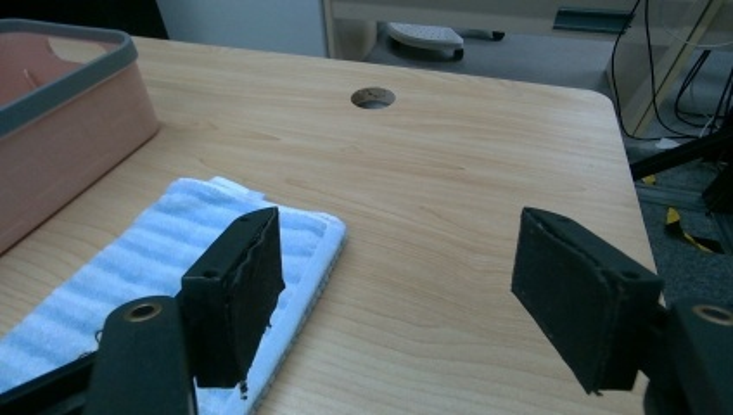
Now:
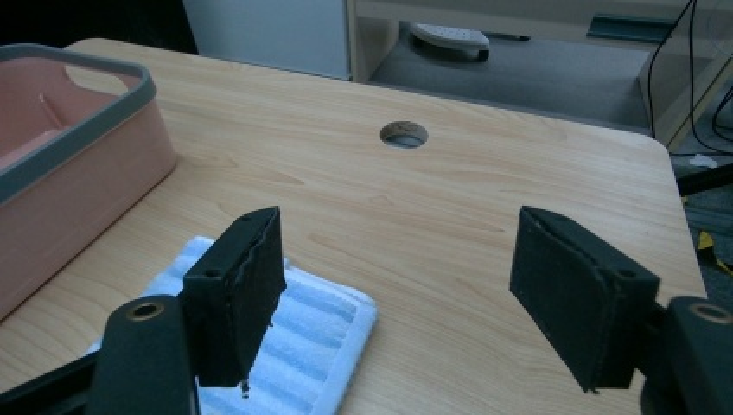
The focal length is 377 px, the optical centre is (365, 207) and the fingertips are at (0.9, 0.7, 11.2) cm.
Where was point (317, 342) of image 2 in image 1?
[292, 255]
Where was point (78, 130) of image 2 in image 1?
[63, 82]
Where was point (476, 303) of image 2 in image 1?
[437, 224]
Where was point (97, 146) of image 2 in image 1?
[83, 99]
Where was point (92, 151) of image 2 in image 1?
[78, 103]
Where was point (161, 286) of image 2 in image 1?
[146, 219]
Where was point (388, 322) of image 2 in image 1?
[357, 242]
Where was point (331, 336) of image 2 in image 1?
[303, 247]
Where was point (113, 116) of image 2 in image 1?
[97, 72]
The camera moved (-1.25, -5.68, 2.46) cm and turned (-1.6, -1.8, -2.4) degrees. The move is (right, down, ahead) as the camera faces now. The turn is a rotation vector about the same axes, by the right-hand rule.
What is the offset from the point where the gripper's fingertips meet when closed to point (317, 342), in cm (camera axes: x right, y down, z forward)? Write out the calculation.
In image 1: (292, 255)
Lens distortion: small
With the camera's turn undone = (292, 255) rotated by (1.6, 1.8, 2.4) degrees = (303, 241)
Parallax in y = 241 - 342 = -101 px
Pixels from centre = 241 - 207 = 34 px
Depth = (focal length · move down - pixels from centre · move ahead) / parallax = (377 · (-5.68) - 34 · 2.46) / (-101) = (-2141.36 - 83.64) / (-101) = -2225 / (-101) = 22.0 cm
Right of the camera = (x - centre x) · depth / focal length = (317 - 365) · 22.0 / 377 = -2.8 cm
Down from the camera = (y - centre y) · depth / focal length = (342 - 207) · 22.0 / 377 = 7.9 cm
Offset = (right, down, depth) - fingertips = (-2.8, 7.9, 22.0) - (0.9, 0.7, 11.2) = (-3.7, 7.2, 10.8) cm
Between the fingers? no
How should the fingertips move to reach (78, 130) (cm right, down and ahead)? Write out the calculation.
In image 1: (63, 82)
Lens distortion: small
With the camera's turn undone = (63, 82) rotated by (1.6, 1.8, 2.4) degrees = (85, 61)
Parallax in y = 61 - 130 = -69 px
Pixels from centre = 61 - 207 = -146 px
Depth = (focal length · move down - pixels from centre · move ahead) / parallax = (377 · (-5.68) - (-146) · 2.46) / (-69) = (-2141.36 - (-359.16)) / (-69) = -1782.2 / (-69) = 25.8 cm
Right of the camera ≈ -19.9 cm
Down from the camera ≈ -5.3 cm
Offset = (right, down, depth) - fingertips = (-19.9, -5.3, 25.8) - (0.9, 0.7, 11.2) = (-20.8, -6.0, 14.6) cm
Between the fingers? no
